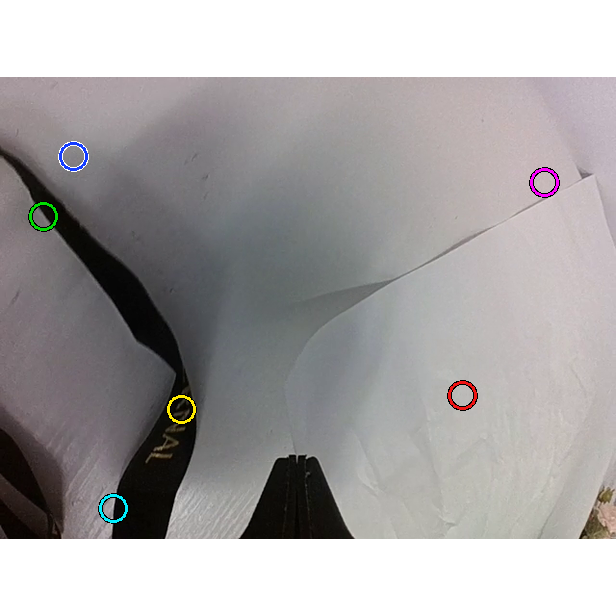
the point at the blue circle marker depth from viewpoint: 10.4 centimeters
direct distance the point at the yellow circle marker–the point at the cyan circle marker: 5.6 centimeters
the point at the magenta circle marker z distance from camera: 24.0 centimeters
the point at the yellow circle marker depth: 11.7 centimeters
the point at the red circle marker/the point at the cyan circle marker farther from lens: the point at the red circle marker
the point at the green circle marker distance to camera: 9.9 centimeters
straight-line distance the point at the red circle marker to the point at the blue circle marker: 23.6 centimeters
